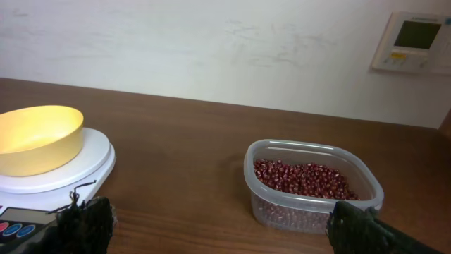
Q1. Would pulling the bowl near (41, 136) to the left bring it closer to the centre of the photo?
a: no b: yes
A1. a

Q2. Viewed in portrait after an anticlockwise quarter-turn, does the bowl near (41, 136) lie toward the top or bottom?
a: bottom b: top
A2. a

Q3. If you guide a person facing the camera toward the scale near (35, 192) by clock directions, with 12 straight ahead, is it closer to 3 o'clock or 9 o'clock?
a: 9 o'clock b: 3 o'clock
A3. b

